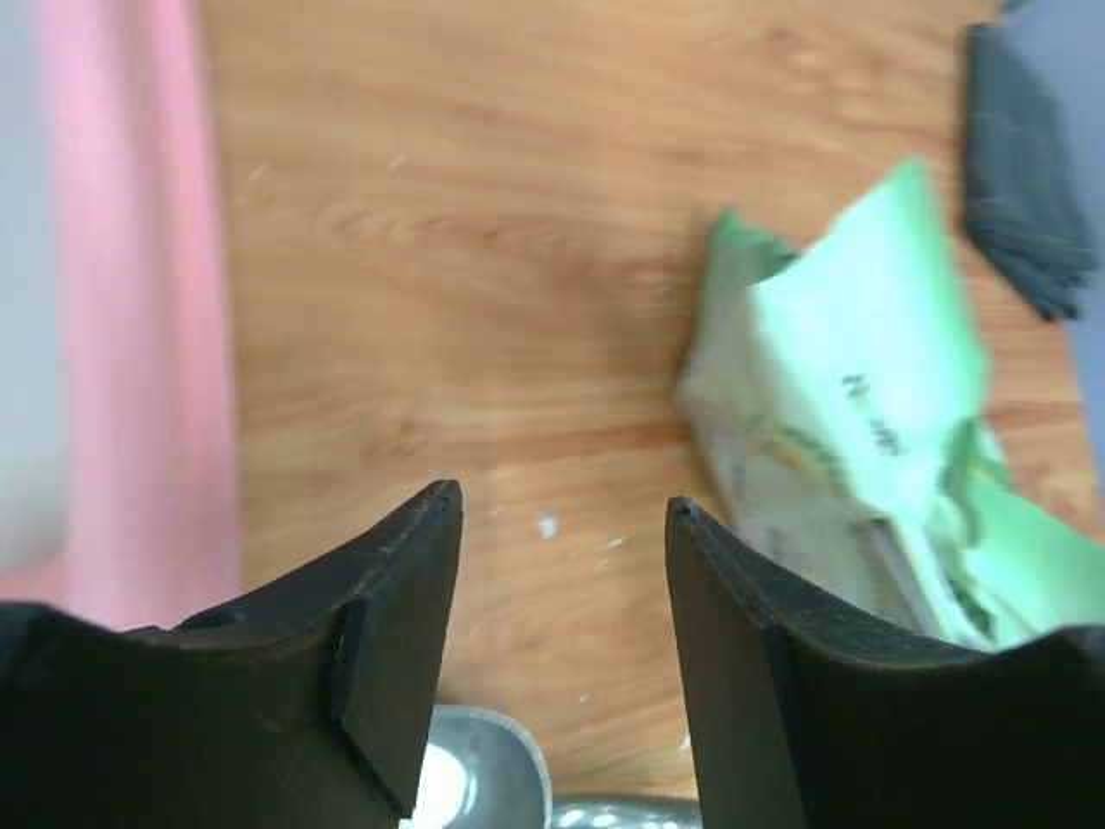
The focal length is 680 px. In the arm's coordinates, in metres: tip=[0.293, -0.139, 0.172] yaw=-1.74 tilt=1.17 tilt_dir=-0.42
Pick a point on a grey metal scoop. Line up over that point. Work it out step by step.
Grey metal scoop: at (486, 772)
Where the gripper would land: (369, 535)
Error right in the picture ~ 0.055 m
Error up in the picture ~ -0.098 m
Picture right, in the arm's axes = (cos(yaw), sin(yaw)) = (cos(-1.74), sin(-1.74)) = (-0.168, -0.986)
Picture up, in the arm's axes = (-sin(yaw), cos(yaw)) = (0.986, -0.168)
Move = error right * picture right + error up * picture up = 0.055 * (-0.168, -0.986) + (-0.098) * (0.986, -0.168) = (-0.106, -0.038) m
New position = tip + move = (0.293, -0.139) + (-0.106, -0.038) = (0.187, -0.177) m
Distance to move = sqrt((-0.106)**2 + (-0.038)**2) = 0.113 m
Already lined up (within 0.02 m)? 0.113 >= 0.02, so no
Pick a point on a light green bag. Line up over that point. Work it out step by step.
Light green bag: at (834, 389)
Where the gripper would land: (369, 535)
Error right in the picture ~ 0.113 m
Error up in the picture ~ 0.048 m
Picture right, in the arm's axes = (cos(yaw), sin(yaw)) = (cos(-1.74), sin(-1.74)) = (-0.168, -0.986)
Picture up, in the arm's axes = (-sin(yaw), cos(yaw)) = (0.986, -0.168)
Move = error right * picture right + error up * picture up = 0.113 * (-0.168, -0.986) + 0.048 * (0.986, -0.168) = (0.028, -0.119) m
New position = tip + move = (0.293, -0.139) + (0.028, -0.119) = (0.321, -0.258) m
Distance to move = sqrt(0.028**2 + (-0.119)**2) = 0.122 m
Already lined up (within 0.02 m)? 0.122 >= 0.02, so no
